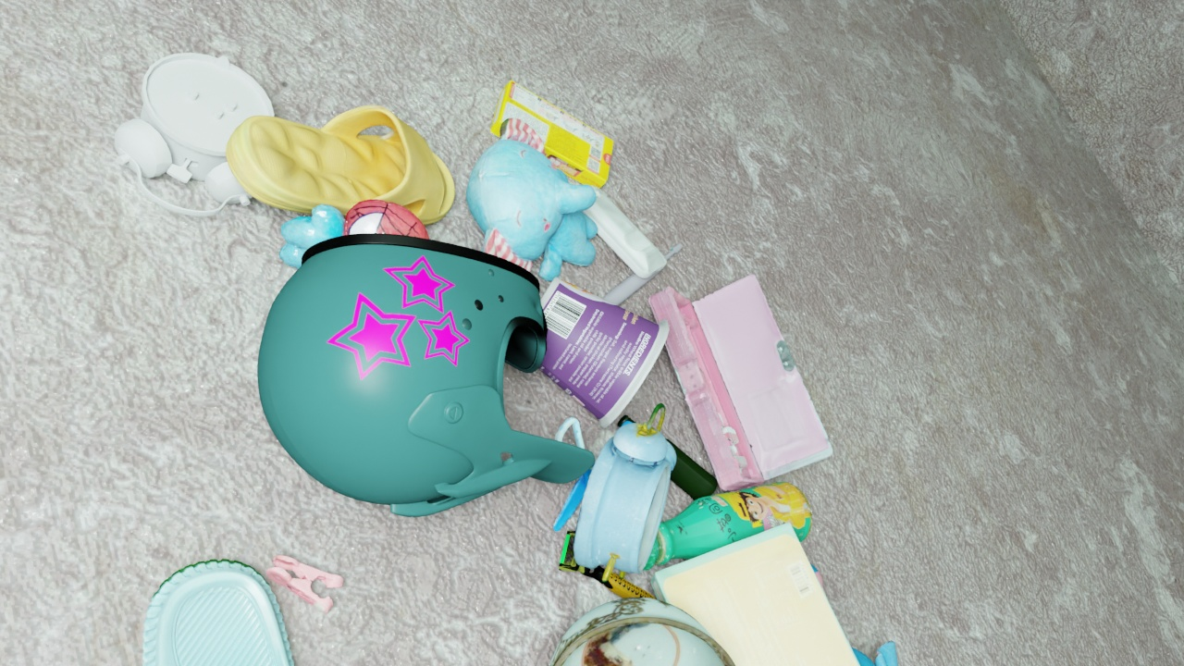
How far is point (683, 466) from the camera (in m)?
0.872
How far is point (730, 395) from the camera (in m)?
0.883
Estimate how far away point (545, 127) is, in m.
1.010
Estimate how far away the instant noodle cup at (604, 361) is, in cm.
85.2
